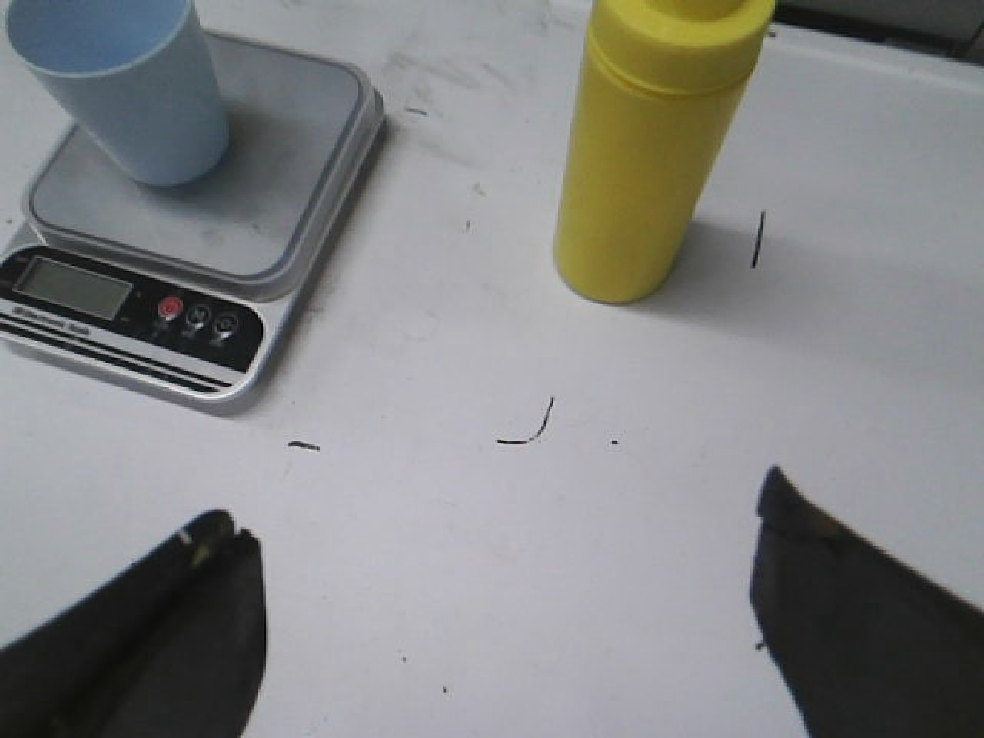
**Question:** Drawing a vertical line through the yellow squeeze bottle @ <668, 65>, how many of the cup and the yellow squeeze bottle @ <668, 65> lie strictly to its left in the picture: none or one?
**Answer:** one

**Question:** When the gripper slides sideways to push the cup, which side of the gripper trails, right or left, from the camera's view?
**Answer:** right

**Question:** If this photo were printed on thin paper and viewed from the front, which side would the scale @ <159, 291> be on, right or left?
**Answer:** left

